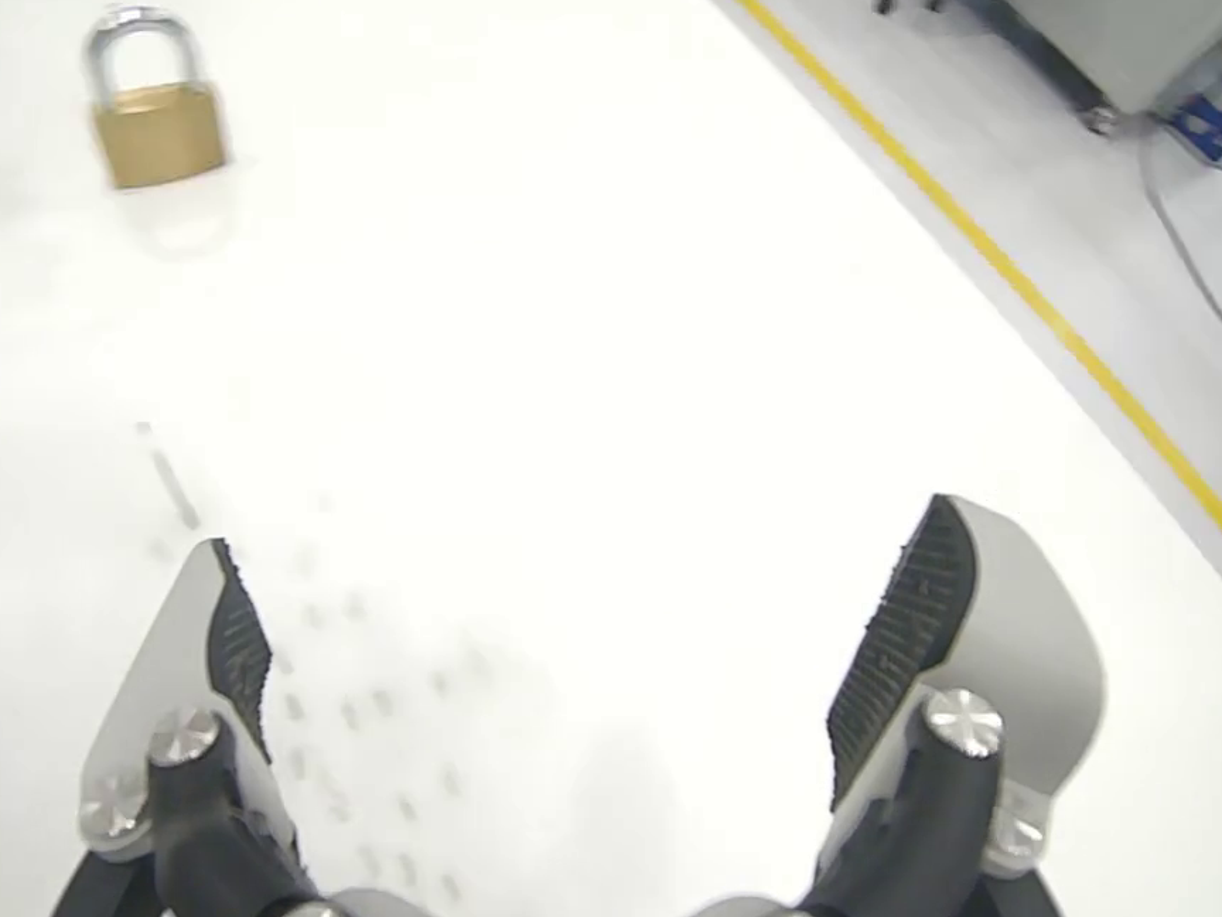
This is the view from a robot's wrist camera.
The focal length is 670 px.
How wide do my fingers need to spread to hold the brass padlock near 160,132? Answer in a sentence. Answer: The estimated width of the brass padlock near 160,132 is 4.0 cm.
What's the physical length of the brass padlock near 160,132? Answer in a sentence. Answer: The object referred to as the brass padlock near 160,132 is roughly 5.9 cm long.
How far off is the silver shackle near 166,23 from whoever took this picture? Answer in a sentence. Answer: The depth of the silver shackle near 166,23 is 21.3 cm.
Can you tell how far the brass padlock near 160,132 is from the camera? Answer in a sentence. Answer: The camera sees the brass padlock near 160,132 at a depth of 23.8 cm.
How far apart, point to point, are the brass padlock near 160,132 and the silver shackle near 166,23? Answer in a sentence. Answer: The straight-line distance between the brass padlock near 160,132 and the silver shackle near 166,23 is 3.8 cm.
